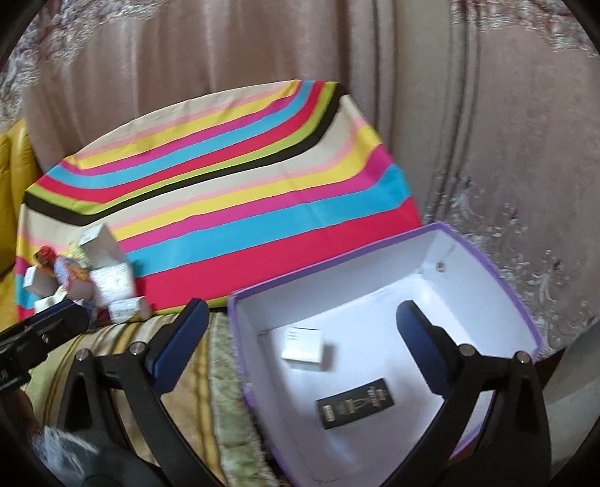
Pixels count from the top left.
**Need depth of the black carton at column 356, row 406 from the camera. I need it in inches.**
8.1 inches

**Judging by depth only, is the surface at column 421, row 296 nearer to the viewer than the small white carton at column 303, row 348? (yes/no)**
no

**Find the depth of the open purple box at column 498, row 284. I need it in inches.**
8.8 inches

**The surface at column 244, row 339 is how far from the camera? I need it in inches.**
9.0 inches

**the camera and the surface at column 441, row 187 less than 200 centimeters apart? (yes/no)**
yes

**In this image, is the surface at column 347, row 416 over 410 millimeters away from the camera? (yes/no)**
no

